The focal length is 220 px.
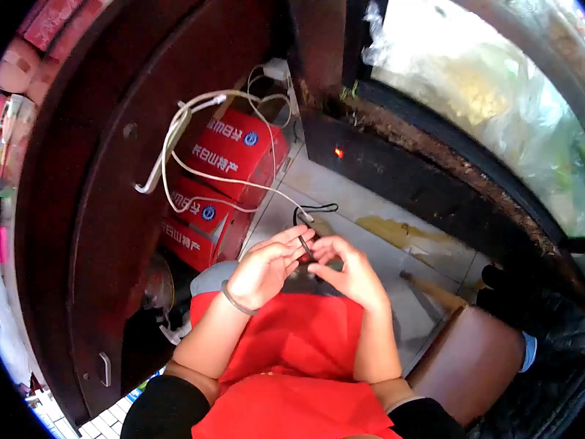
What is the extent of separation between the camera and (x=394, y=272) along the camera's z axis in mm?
738

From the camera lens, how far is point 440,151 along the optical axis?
32.0 cm

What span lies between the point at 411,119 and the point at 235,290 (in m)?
0.367

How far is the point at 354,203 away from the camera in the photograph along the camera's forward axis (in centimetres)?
71.2

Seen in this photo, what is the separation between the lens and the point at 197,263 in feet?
1.969

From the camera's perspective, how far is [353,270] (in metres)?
0.305

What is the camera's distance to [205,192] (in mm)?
603

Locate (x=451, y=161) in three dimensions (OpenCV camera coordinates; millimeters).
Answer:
(284, -102, 319)

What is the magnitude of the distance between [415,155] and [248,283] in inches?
14.79

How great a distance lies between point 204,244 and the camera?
59.4cm

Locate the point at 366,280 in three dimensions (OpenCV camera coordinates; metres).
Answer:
(0.104, 0.088, 0.301)

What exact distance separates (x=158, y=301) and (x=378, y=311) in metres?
0.572

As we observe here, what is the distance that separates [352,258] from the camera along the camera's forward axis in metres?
0.312

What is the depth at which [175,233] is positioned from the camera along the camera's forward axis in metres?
0.603

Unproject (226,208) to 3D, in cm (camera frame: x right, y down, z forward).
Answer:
(-17.9, -3.0, 59.2)
